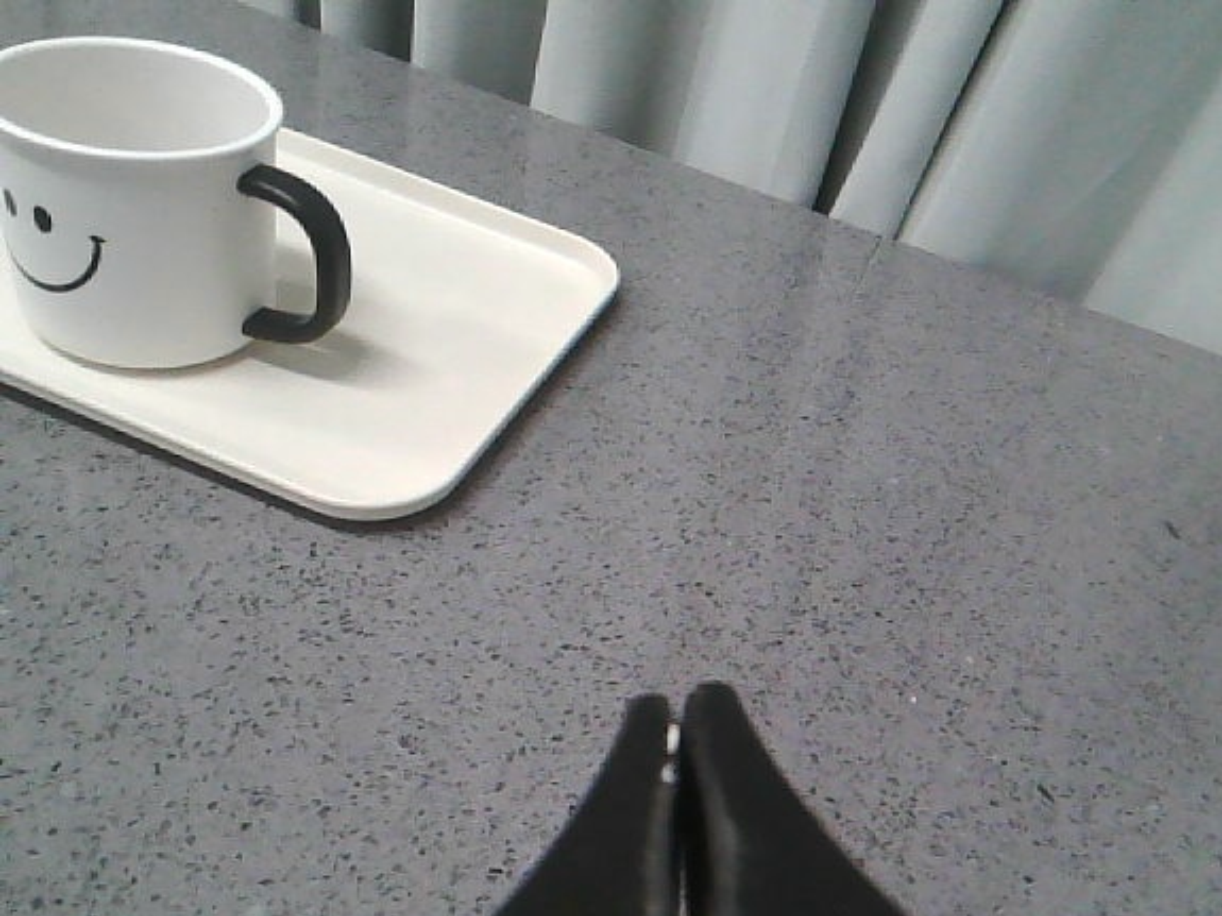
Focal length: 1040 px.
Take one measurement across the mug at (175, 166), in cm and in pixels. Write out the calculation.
True size ≈ 11.8 cm
Edges: (175, 45), (175, 366)
Size in pixels = 366 − 45 = 321 px
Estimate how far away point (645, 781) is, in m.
0.091
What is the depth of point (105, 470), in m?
0.341
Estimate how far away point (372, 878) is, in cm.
25.9
